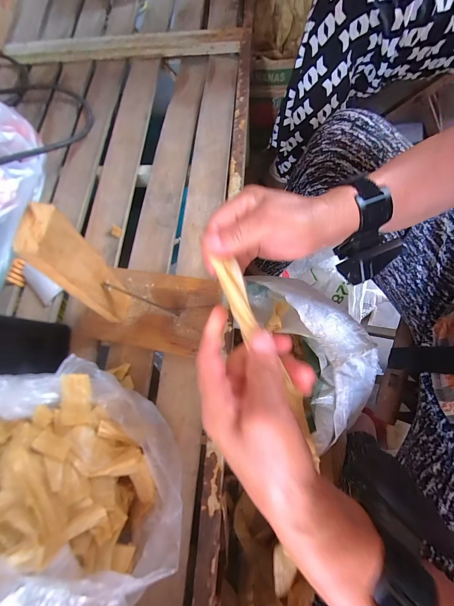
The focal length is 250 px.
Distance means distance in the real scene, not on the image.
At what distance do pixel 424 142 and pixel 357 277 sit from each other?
0.495ft

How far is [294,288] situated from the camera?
42.1cm

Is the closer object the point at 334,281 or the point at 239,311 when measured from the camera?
the point at 239,311

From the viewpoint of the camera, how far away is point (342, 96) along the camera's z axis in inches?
19.26

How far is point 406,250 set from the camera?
338mm

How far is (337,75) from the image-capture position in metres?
0.46

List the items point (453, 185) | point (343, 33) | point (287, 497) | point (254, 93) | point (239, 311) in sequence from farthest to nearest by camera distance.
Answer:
1. point (254, 93)
2. point (343, 33)
3. point (453, 185)
4. point (239, 311)
5. point (287, 497)

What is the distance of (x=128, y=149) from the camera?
0.45 meters

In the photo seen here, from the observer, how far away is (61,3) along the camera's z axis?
56.2cm

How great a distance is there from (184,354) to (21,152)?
38.9 cm

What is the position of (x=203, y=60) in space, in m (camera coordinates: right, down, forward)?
(-0.047, -0.481, 0.504)

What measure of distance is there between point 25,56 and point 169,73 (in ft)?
1.02

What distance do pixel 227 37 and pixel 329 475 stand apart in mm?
842

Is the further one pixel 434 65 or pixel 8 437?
pixel 434 65

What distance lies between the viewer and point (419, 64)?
1.594ft

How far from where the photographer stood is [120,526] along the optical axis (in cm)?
23.5

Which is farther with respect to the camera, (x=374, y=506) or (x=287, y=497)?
(x=374, y=506)

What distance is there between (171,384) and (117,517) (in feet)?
0.42

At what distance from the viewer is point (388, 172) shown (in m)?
0.24

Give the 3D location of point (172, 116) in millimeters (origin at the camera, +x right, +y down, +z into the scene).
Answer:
(-99, -335, 457)

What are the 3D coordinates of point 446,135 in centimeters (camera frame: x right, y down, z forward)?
(21.6, -16.4, 24.9)

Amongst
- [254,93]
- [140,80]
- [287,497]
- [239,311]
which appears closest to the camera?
[287,497]

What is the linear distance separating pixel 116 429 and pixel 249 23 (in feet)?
2.39
